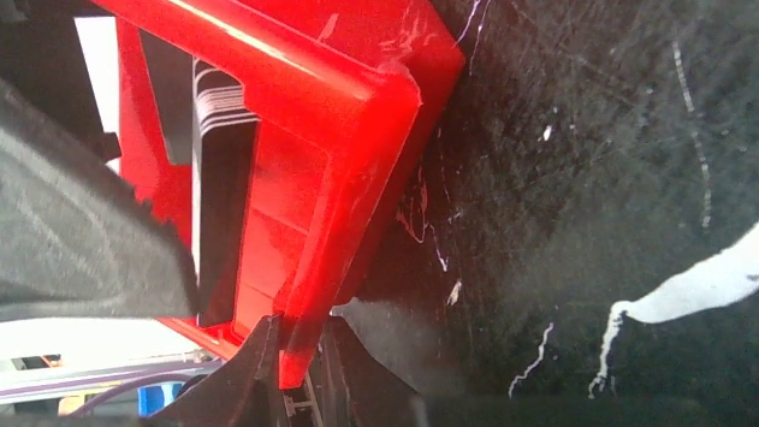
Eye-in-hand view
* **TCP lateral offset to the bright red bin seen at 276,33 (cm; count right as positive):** -0.4
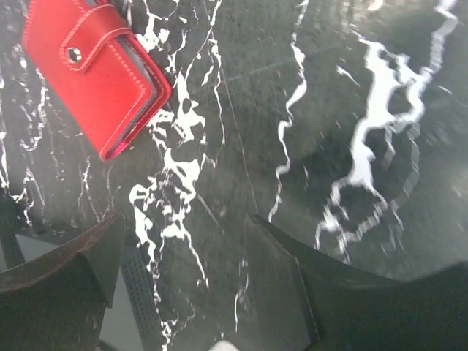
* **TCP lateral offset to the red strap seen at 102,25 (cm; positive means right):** -4.5
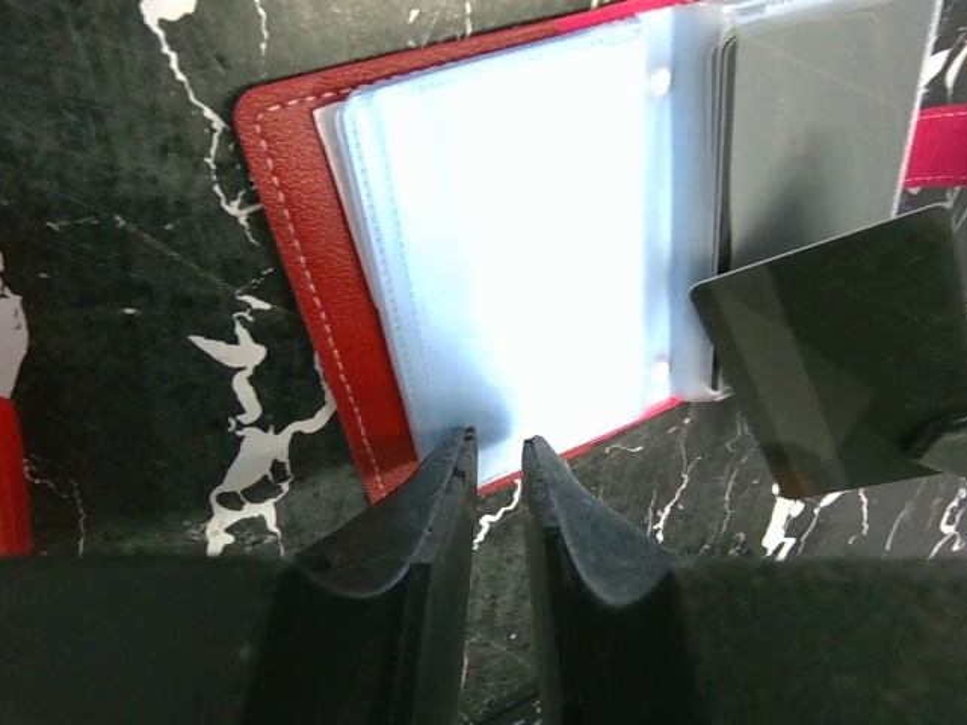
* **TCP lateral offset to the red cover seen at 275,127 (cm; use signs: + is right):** -3.5
